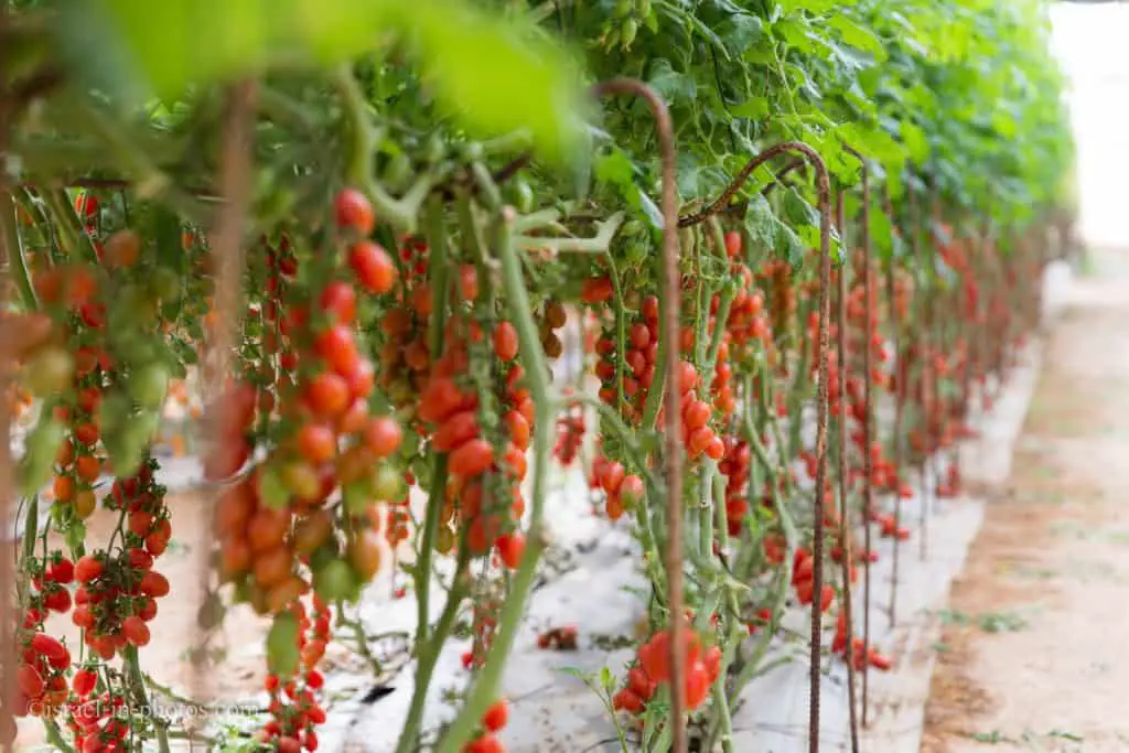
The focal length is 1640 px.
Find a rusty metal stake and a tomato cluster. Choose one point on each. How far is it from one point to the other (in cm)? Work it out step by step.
Rusty metal stake: at (867, 425), depth ~ 247.0 cm
Tomato cluster: at (128, 570), depth ~ 173.2 cm
Gap in the image plane ~ 92.4 cm
Depth gap = 247.0 - 173.2 = 73.8 cm
Total distance = sqrt(gap in the image plane**2 + depth gap**2) = sqrt(92.4**2 + 73.8**2) = 118.3 cm
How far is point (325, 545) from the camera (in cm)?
138.9
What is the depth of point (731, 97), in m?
1.884
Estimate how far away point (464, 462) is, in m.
1.413
